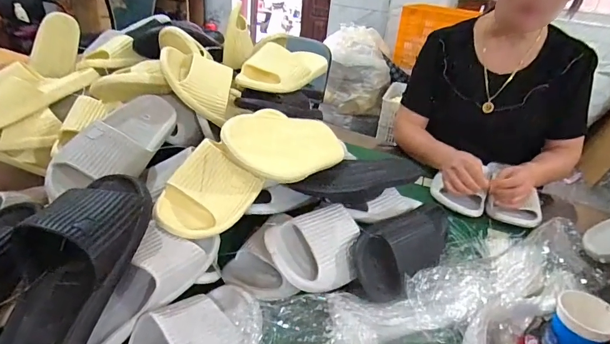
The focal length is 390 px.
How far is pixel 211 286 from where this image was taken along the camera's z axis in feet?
1.792

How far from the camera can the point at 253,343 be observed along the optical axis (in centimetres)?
47.5

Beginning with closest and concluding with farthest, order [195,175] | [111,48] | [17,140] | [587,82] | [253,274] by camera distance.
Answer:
[195,175], [253,274], [17,140], [111,48], [587,82]

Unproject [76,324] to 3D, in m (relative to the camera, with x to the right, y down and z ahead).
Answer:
(-0.223, 0.148, 0.380)

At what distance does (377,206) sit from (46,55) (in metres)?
0.913

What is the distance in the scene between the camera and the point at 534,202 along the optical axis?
2.850ft

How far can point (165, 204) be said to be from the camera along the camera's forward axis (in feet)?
1.743

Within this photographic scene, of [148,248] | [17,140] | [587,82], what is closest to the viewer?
[148,248]

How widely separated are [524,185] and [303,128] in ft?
1.731

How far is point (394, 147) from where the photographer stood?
1138 millimetres

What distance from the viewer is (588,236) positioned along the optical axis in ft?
2.600

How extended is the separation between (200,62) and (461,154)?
0.582 metres

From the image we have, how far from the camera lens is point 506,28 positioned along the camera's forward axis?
96.0cm

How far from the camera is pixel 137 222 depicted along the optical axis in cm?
45.9

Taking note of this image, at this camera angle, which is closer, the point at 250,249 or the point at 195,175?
the point at 195,175

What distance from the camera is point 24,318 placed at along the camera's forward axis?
1.310 ft

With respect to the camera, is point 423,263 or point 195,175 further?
point 423,263

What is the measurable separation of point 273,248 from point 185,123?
369 millimetres

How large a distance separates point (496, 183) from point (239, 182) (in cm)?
59.6

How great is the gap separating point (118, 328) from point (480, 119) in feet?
3.130

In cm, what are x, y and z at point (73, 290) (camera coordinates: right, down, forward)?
(-24.3, 12.4, 40.9)

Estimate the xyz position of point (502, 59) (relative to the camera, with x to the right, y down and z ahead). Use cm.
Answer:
(49.5, -28.2, 97.9)

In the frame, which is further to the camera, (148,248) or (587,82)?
(587,82)
